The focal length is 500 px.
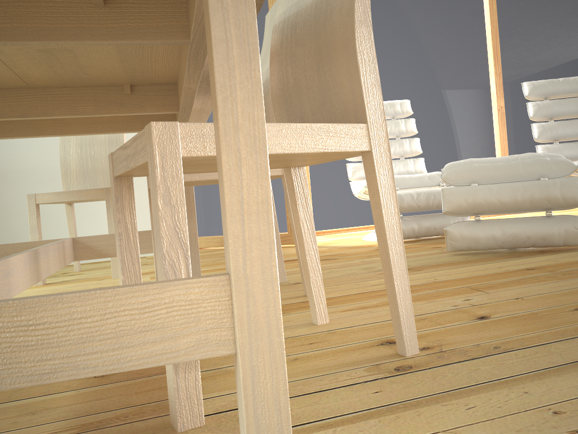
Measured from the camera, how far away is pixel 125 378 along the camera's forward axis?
95cm

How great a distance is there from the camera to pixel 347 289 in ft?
5.40

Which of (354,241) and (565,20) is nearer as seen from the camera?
(354,241)

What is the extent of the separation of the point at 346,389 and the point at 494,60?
14.1 feet

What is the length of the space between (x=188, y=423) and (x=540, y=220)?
1843 millimetres

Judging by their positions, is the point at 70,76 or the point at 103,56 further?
the point at 70,76

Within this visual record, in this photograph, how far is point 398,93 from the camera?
4156 mm

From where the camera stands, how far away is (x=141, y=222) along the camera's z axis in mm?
3404

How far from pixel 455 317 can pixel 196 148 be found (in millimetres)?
780

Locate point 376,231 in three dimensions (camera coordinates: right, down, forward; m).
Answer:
(0.17, 0.06, 0.94)

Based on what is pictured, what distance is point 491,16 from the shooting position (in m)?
4.41

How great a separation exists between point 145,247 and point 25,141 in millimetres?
1744

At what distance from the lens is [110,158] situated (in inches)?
40.6

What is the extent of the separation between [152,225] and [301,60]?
0.94 m

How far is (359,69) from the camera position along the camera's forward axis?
90cm

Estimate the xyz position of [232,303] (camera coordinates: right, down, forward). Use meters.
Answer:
(-0.06, 0.12, 0.57)

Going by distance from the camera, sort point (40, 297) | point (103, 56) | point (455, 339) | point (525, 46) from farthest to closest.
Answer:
point (525, 46), point (103, 56), point (455, 339), point (40, 297)

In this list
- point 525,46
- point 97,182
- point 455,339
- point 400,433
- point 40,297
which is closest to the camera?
point 40,297

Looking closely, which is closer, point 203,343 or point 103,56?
point 203,343

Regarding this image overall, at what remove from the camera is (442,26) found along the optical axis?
4289 mm

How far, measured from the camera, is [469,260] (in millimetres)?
2022

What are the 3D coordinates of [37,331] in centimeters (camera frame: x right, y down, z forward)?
(-27, 14, 53)

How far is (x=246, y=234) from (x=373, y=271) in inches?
57.6
